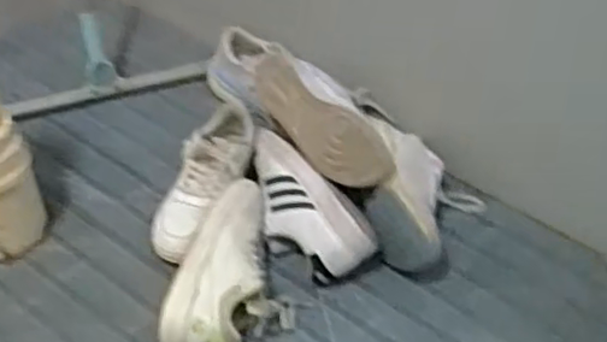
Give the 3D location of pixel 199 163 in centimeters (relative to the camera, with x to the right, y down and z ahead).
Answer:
(-13.7, -1.0, 99.4)

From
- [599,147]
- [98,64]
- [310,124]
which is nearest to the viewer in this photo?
[310,124]

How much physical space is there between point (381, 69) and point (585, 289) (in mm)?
519

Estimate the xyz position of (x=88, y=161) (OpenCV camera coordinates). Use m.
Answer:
(-0.312, -0.013, 1.098)

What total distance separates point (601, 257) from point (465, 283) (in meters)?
0.192

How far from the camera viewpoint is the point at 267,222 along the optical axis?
982mm

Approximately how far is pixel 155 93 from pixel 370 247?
0.461 metres

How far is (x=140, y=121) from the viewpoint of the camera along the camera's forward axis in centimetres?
116.2

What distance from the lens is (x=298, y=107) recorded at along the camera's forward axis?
102.7cm

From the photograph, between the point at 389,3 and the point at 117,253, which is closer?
the point at 117,253

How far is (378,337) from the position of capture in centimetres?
90.7

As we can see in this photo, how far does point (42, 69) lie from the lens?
1249 millimetres

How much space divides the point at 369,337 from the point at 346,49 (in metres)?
0.545

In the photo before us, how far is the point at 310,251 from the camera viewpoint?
0.936m

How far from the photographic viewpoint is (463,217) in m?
1.028

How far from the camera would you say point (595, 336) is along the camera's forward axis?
0.911m

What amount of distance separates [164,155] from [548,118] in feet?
2.084

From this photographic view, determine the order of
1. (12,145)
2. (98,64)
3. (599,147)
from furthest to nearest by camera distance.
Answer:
(599,147) > (98,64) > (12,145)

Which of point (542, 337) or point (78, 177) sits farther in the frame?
point (78, 177)

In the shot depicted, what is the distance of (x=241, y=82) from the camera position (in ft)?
3.699

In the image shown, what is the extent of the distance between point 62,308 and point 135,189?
213 millimetres

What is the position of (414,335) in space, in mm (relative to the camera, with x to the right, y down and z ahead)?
(136, 200, 908)
